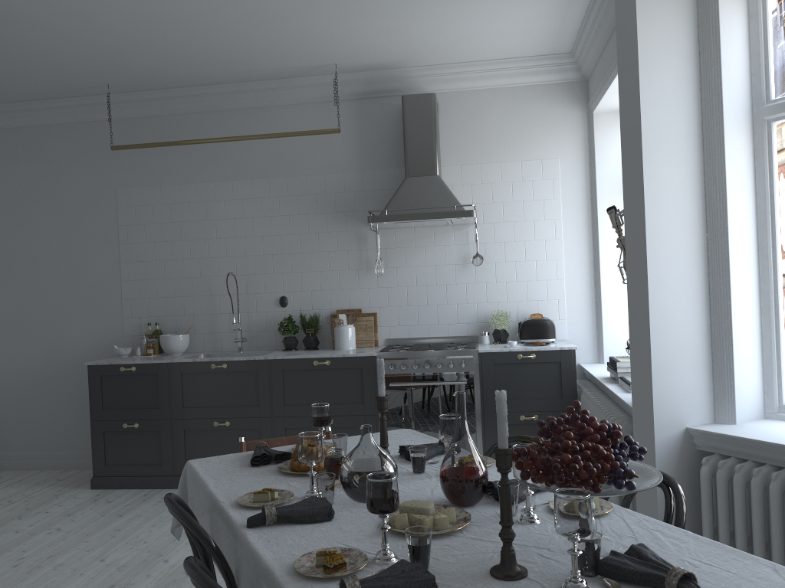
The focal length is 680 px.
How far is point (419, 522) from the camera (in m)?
1.885
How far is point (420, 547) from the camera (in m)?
1.616
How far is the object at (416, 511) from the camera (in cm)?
198.8
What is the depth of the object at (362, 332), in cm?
578.3
